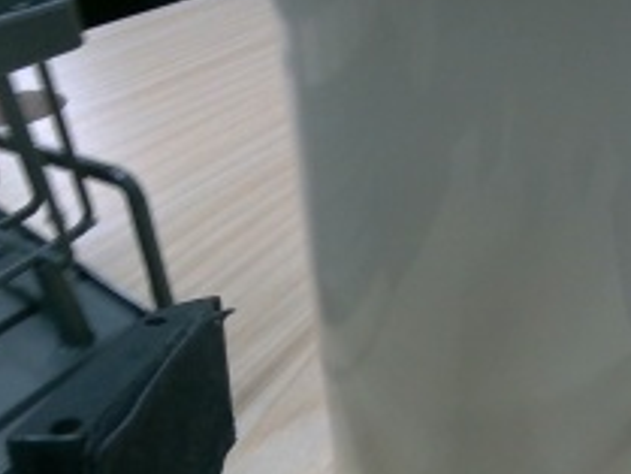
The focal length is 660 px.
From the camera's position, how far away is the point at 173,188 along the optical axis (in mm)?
296

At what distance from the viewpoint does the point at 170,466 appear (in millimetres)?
81

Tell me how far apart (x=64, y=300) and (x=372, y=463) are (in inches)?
3.69

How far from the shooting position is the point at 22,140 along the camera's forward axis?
0.542 feet

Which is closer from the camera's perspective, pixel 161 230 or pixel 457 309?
pixel 457 309

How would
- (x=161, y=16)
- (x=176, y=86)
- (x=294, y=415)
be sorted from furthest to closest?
(x=161, y=16), (x=176, y=86), (x=294, y=415)

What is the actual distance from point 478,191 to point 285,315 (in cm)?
14.2

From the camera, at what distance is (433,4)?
0.248 feet

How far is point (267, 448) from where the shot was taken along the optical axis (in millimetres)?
174

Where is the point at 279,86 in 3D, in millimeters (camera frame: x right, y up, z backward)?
(-19, 86, -390)

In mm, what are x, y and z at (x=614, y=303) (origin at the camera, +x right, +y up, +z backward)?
(44, -10, -90)

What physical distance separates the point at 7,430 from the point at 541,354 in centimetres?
12.8

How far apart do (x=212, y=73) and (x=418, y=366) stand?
33.3 centimetres

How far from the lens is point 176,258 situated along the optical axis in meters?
0.252

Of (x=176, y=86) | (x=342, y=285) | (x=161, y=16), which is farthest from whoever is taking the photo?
(x=161, y=16)

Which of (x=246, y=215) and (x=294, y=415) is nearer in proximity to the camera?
(x=294, y=415)

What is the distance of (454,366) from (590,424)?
2.7cm

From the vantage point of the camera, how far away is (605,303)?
9.0 cm

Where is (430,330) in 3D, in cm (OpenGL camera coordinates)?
(1.8, -1.5, -10.2)

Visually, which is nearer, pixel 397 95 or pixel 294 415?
pixel 397 95

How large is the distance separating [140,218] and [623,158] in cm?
13.0

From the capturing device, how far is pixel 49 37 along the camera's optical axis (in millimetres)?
138

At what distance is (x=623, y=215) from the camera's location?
8.1 cm
